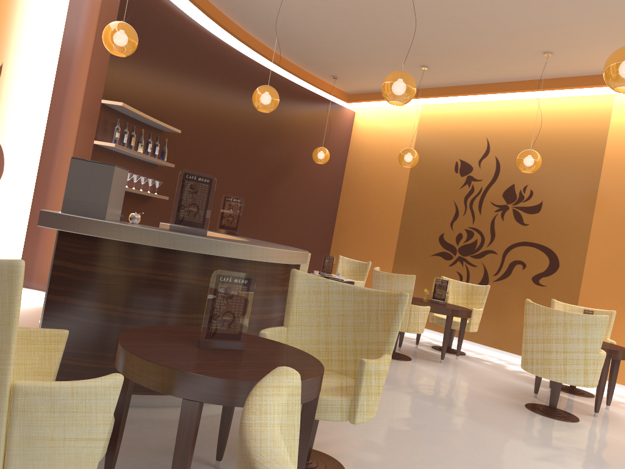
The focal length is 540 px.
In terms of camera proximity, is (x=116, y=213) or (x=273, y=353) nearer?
(x=273, y=353)

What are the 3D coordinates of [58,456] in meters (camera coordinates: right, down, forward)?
(-0.74, 0.65, 1.58)

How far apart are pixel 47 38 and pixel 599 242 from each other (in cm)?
721

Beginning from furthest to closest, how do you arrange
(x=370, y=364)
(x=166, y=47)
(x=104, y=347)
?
1. (x=166, y=47)
2. (x=104, y=347)
3. (x=370, y=364)

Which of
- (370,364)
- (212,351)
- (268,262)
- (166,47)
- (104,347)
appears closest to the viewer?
(212,351)

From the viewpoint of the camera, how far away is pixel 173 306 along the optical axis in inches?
132

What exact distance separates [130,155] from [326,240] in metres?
4.82

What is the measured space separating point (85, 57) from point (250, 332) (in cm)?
464

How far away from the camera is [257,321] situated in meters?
3.83

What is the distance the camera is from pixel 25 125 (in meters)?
5.80

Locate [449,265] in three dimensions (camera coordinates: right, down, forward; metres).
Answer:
(2.21, 0.50, 8.72)

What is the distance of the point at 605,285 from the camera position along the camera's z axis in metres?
7.11

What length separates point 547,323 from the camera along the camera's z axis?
489cm

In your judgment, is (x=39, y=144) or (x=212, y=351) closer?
(x=212, y=351)

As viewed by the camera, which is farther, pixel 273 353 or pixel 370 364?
pixel 370 364

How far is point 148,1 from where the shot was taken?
20.7 feet

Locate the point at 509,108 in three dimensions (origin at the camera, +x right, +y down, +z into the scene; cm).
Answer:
(305, -195, 835)

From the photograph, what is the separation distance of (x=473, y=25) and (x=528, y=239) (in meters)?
3.22

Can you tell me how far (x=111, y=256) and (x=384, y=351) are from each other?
66.2 inches

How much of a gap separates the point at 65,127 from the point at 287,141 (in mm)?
3781

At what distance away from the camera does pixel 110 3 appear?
5823 millimetres

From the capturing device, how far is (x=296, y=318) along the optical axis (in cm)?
320

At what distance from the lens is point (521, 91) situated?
25.8ft
